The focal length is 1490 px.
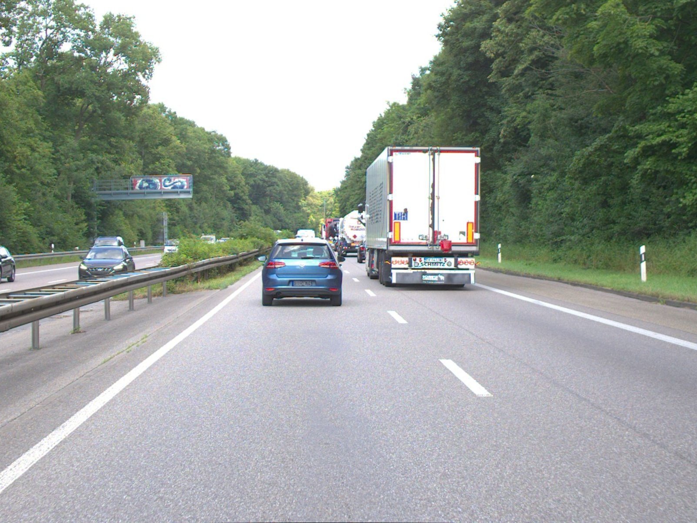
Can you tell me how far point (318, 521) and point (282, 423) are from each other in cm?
408

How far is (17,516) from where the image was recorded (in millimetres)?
8057

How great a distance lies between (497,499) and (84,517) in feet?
7.82

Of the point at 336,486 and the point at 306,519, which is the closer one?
the point at 306,519

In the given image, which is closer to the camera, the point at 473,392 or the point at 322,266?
the point at 473,392

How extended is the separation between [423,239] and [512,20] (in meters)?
40.9

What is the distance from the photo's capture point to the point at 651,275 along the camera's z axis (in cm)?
4434

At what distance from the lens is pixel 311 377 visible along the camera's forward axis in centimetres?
1579

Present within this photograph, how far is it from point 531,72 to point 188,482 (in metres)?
71.9

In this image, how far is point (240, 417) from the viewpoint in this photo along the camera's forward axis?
12382 mm

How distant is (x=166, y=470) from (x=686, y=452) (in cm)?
369

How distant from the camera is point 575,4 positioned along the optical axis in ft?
167

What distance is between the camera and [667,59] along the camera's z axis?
45547 millimetres

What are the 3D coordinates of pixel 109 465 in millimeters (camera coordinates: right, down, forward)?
(-1564, 1327, 9749)

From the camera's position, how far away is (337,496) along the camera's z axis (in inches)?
344

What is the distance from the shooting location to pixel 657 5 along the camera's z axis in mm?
45763

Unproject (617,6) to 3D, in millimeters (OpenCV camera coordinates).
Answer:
(7991, -7515, 44406)

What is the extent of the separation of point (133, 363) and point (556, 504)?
9480 mm

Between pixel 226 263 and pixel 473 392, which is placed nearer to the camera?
pixel 473 392

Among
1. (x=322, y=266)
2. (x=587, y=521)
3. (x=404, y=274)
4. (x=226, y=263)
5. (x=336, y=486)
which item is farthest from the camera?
(x=226, y=263)

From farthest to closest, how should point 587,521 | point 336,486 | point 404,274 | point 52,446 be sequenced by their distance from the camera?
point 404,274 → point 52,446 → point 336,486 → point 587,521

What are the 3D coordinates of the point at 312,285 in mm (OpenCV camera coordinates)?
(-746, 494, 30640)

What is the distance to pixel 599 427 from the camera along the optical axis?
11.9m
